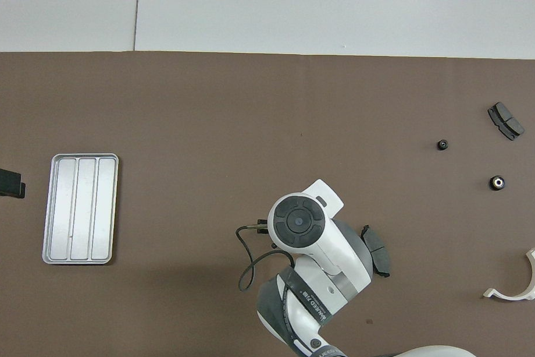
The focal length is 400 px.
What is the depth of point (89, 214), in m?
0.86
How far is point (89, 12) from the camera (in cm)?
94.6
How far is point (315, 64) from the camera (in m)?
0.93
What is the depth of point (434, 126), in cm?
90.9
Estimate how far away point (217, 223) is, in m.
0.88
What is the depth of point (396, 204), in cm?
88.5
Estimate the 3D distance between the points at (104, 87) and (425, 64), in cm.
74.7
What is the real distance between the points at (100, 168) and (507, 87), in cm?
94.9
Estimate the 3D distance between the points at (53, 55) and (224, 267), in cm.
64.1
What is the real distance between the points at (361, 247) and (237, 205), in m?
0.39
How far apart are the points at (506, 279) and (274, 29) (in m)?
0.77
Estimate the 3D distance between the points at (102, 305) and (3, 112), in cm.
49.9
